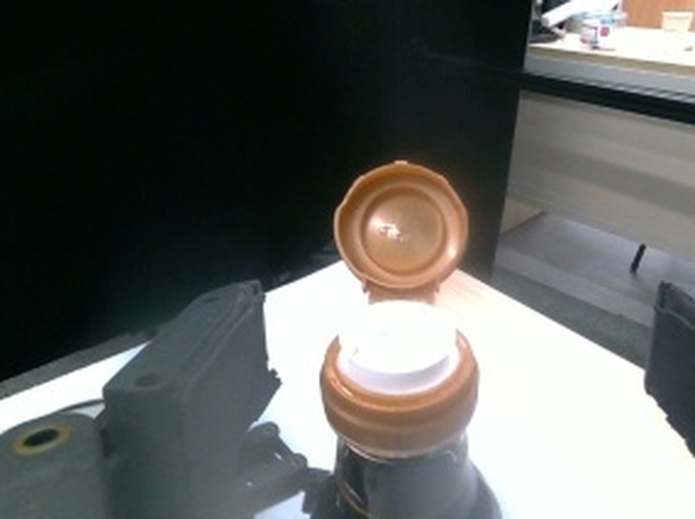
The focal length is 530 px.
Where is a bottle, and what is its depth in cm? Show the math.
Location: (403, 515)
Edges: (323, 366), (476, 366)
Size in the image = 476 - 323 = 153 px
Physical size: about 3.8 cm
Depth = focal length * physical size / size in the image = 530 * 3.8 / 153 = 13.2 cm
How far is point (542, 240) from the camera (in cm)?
208.7
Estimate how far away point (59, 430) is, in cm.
6.3
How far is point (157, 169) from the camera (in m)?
1.252
